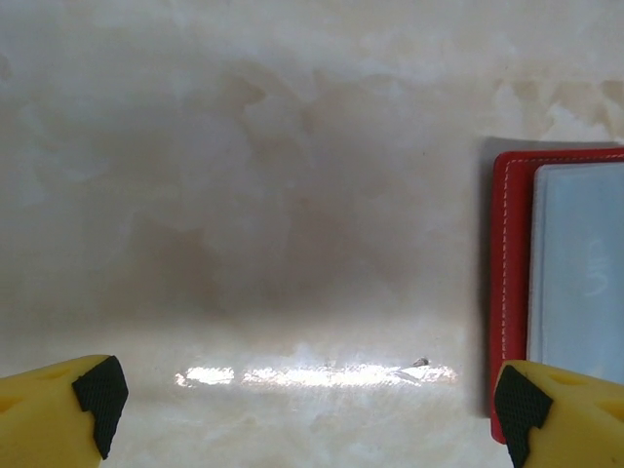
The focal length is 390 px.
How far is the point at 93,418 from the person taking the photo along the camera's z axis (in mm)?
83

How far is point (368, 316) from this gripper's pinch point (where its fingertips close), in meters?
0.044

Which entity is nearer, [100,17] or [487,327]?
[100,17]

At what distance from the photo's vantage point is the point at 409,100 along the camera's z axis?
0.125 metres

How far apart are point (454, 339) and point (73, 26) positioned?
0.156 meters

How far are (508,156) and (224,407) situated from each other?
12.6 centimetres

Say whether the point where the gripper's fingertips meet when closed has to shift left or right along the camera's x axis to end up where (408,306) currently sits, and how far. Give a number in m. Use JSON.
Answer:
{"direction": "right", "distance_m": 0.035}

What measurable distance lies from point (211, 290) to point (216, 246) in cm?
1.4

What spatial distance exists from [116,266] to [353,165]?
0.262 ft

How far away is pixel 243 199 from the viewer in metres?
0.119

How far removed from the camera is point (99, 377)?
0.085 m

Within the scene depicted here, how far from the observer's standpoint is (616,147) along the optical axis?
13.4 cm

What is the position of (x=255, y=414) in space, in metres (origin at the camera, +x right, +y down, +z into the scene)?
(-0.017, 0.060, 0.130)

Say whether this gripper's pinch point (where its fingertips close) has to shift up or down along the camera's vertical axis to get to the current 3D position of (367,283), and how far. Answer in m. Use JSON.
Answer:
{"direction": "up", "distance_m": 0.019}

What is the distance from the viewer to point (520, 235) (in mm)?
130

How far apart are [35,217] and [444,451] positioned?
16.2 centimetres

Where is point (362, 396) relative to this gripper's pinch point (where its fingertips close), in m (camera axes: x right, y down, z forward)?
(0.019, 0.022, 0.042)

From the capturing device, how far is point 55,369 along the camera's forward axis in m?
0.084

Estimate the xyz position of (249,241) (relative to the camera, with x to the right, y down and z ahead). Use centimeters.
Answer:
(-1.8, 0.1, 12.2)

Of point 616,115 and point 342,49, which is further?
point 616,115

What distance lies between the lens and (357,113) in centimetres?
12.2

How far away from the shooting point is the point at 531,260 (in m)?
0.131

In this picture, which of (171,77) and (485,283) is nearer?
(171,77)

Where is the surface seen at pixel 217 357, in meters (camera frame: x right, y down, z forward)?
(-0.029, 0.039, 0.125)

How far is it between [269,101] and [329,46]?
0.083 ft
